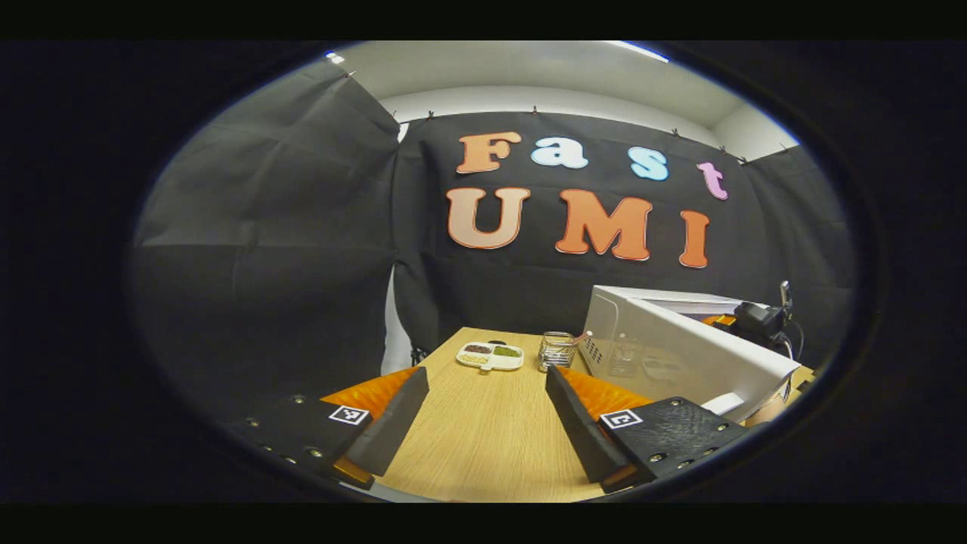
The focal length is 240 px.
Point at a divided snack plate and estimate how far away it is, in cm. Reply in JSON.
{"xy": [478, 353], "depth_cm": 61.3}
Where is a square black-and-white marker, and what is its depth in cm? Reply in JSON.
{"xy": [347, 414], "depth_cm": 7.1}
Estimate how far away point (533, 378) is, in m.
0.512
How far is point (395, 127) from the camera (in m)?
0.952
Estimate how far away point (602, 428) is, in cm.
6.8
